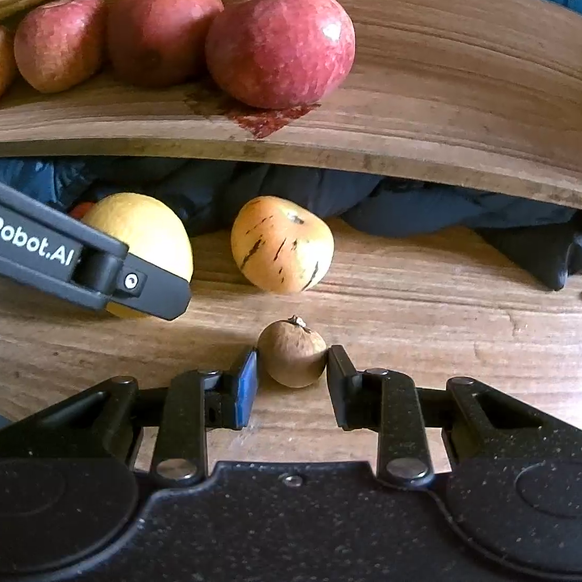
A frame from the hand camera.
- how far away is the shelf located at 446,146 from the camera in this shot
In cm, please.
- Roughly 17cm.
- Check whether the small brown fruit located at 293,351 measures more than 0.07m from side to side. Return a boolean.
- False
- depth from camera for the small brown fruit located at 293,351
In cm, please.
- Roughly 14cm.
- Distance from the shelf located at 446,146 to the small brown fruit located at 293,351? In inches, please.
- Roughly 5in.
